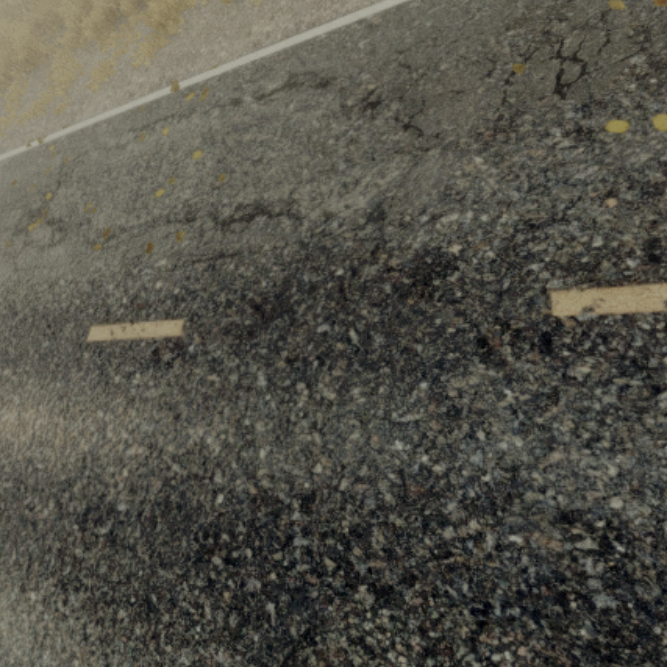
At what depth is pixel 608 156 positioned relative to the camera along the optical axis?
339 centimetres

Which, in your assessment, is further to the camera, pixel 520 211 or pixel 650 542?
pixel 520 211

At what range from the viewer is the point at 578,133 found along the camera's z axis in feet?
11.6

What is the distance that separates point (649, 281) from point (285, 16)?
223 inches

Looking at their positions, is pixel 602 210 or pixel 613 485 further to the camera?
pixel 602 210

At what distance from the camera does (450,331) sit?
3633 millimetres

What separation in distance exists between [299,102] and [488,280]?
3.13 meters

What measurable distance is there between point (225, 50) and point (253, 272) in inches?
154

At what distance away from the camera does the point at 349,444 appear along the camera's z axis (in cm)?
382

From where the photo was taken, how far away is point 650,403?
9.53 ft

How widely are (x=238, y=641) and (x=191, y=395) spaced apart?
1.98m

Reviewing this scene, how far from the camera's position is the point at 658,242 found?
121 inches

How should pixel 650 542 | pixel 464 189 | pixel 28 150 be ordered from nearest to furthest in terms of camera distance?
pixel 650 542
pixel 464 189
pixel 28 150

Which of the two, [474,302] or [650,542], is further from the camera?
[474,302]

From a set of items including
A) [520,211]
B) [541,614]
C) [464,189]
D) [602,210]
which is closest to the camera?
[541,614]

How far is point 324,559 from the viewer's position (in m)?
3.71

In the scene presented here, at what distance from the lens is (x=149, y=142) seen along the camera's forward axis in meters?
6.60

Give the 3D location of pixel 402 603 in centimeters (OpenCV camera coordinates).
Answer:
(44, 171, 336)

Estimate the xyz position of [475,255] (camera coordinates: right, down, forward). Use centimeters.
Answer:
(107, -60, 369)

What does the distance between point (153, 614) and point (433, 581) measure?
2.46m

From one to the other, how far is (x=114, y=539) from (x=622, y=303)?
4642 millimetres

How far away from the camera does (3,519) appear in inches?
225

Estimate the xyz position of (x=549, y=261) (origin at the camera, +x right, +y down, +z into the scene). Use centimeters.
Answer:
(150, -51, 340)
